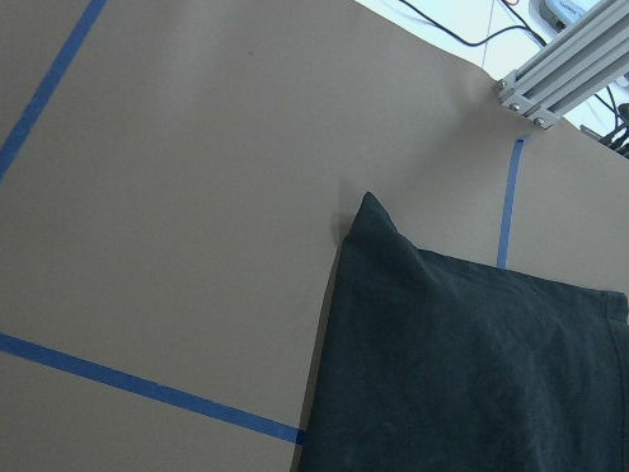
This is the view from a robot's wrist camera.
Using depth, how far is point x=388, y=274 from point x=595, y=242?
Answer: Approximately 25.7 centimetres.
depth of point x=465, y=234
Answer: Approximately 52.9 centimetres.
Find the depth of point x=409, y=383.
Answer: Approximately 45.3 centimetres.
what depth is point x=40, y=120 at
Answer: Approximately 41.6 centimetres.
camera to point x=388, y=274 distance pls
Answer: Approximately 47.3 centimetres.
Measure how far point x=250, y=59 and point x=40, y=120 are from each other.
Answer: Approximately 17.4 centimetres.
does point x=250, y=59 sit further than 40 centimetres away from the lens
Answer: Yes.
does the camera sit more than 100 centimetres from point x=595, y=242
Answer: No.
